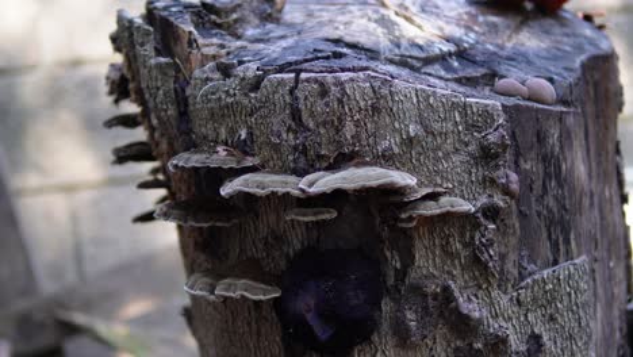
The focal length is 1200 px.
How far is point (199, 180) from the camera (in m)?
0.69
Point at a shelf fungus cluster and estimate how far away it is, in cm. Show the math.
Pixel: (229, 288)
Edges: (185, 284), (280, 292)
Span in pixels = √((280 − 185)² + (292 − 284)²) = 95 px
Actual span ≈ 5.0 cm
Depth = focal length × actual span / span in pixels = 1200 × 5.0 / 95 = 63.2 cm
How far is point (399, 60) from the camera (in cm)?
67.6
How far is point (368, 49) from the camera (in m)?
0.68
